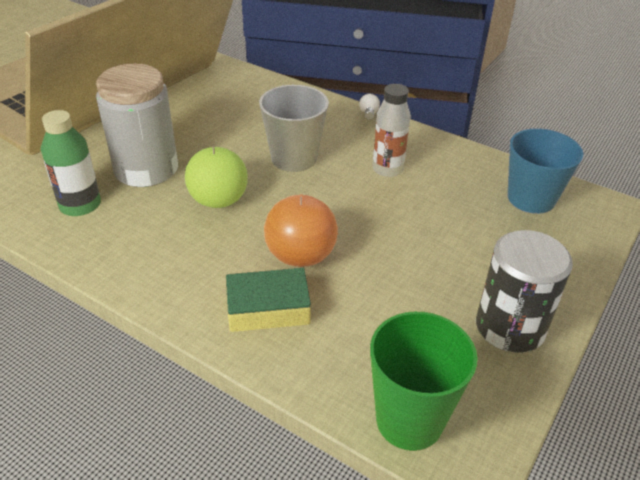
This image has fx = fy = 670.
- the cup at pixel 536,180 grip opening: 7.9 cm.
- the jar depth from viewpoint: 81.8 cm.
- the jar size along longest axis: 15.4 cm.
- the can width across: 7.1 cm.
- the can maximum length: 12.6 cm.
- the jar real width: 8.2 cm.
